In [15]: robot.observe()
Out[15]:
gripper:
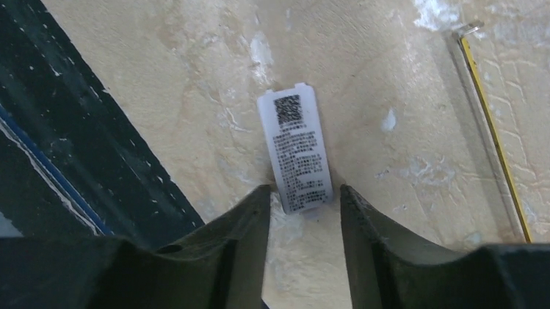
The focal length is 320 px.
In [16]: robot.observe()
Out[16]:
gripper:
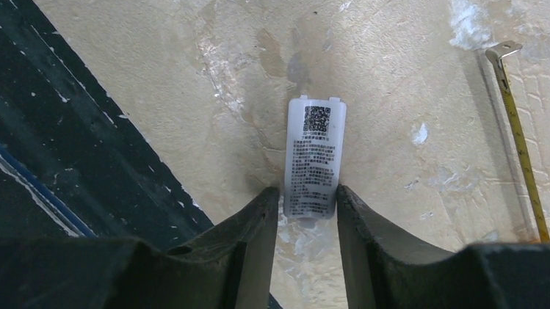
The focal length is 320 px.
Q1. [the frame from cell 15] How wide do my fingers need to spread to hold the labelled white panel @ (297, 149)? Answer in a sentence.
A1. I'd estimate 2.6 centimetres.

